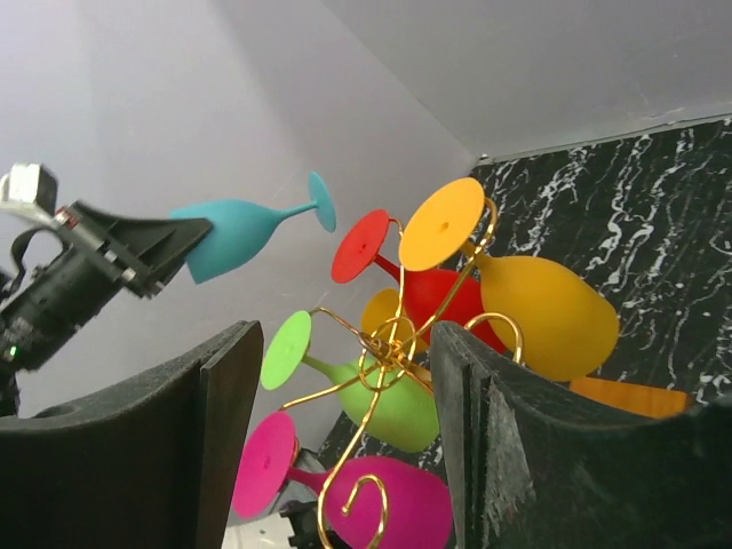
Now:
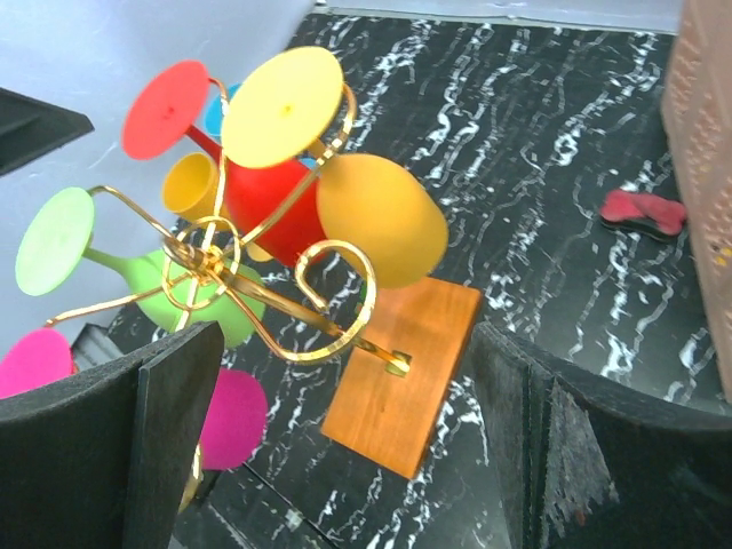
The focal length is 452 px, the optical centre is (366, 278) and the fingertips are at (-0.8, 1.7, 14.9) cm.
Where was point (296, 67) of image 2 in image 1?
[450, 195]
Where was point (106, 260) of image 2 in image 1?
[318, 365]
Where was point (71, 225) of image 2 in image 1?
[297, 337]
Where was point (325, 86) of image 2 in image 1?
[472, 203]
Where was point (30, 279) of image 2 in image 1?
[268, 378]
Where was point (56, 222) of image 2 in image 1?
[287, 336]
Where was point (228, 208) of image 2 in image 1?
[406, 310]
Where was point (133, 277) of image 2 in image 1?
[336, 378]
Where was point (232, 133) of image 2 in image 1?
[405, 250]
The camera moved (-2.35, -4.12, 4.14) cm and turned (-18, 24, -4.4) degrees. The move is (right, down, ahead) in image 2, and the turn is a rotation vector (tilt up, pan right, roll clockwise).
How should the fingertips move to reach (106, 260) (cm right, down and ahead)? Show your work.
Match in image 1: (318, 365)
Lens distortion: small
Without the rotation = (318, 365) rotated by (18, -24, 4.4) degrees = (103, 209)
Disparity in y = 209 - 260 = -51 px
Pixels from centre = 209 - 278 = -69 px
Depth = (focal length × move down - pixels from centre × move ahead) / disparity = (452 × (-4.12) - (-69) × 4.14) / (-51) = (-1862.24 - (-285.66)) / (-51) = -1576.58 / (-51) = 30.9 cm
Right of the camera ≈ -18.0 cm
Down from the camera ≈ -1.3 cm
From the fingertips = (right, down, depth) - fingertips = (-18.0, -1.3, 30.9) - (-0.8, 1.7, 14.9) = (-17.2, -3.0, 16.0) cm
Between the fingers? no
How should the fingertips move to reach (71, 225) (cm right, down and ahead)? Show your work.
Match in image 1: (297, 337)
Lens distortion: small
Without the rotation = (297, 337) rotated by (18, -24, 4.4) degrees = (73, 174)
Disparity in y = 174 - 225 = -51 px
Pixels from centre = 174 - 278 = -104 px
Depth = (focal length × move down - pixels from centre × move ahead) / disparity = (452 × (-4.12) - (-104) × 4.14) / (-51) = (-1862.24 - (-430.56)) / (-51) = -1431.68 / (-51) = 28.1 cm
Right of the camera ≈ -18.7 cm
Down from the camera ≈ -3.3 cm
From the fingertips = (right, down, depth) - fingertips = (-18.7, -3.3, 28.1) - (-0.8, 1.7, 14.9) = (-17.9, -5.0, 13.2) cm
Between the fingers? no
